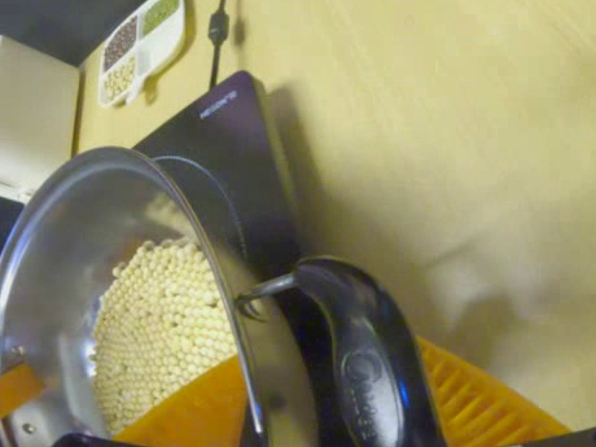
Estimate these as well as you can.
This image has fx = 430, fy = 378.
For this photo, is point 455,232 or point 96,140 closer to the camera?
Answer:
Point 455,232
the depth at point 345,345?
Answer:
4.0 inches
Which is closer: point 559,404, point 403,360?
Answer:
Point 403,360
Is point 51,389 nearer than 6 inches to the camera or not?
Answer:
No
